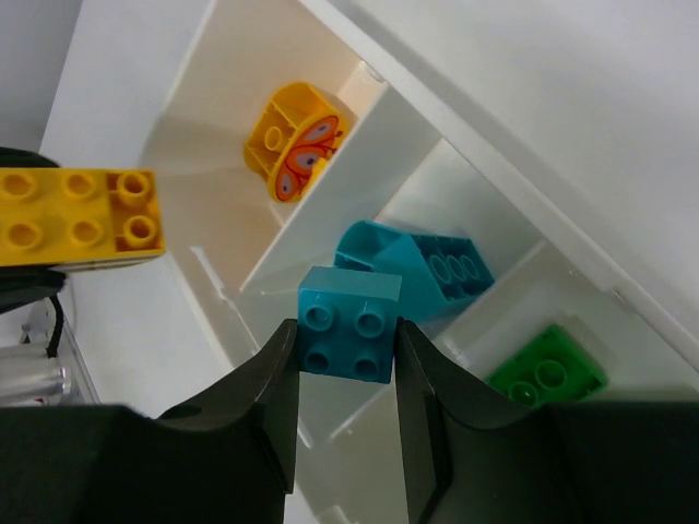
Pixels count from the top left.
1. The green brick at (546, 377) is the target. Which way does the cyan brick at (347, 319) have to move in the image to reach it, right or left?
Right
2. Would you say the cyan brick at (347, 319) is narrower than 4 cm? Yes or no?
Yes
